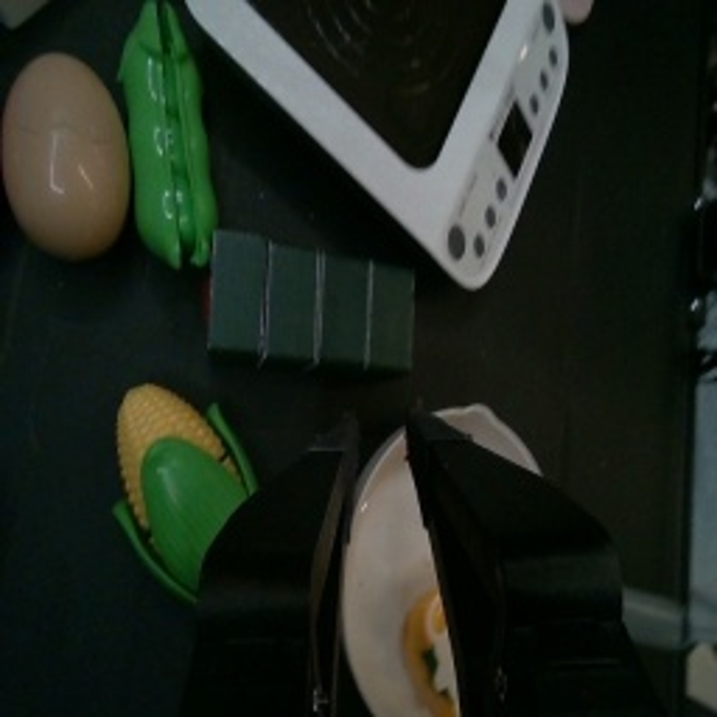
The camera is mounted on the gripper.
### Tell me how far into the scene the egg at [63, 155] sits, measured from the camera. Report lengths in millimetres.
155 mm.

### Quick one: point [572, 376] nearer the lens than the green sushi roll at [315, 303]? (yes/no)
No.

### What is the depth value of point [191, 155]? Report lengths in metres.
0.175 m.

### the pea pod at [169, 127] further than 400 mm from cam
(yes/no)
No.

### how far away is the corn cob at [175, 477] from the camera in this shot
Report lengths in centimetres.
15.6 cm.

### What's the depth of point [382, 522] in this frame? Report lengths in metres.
0.213 m.

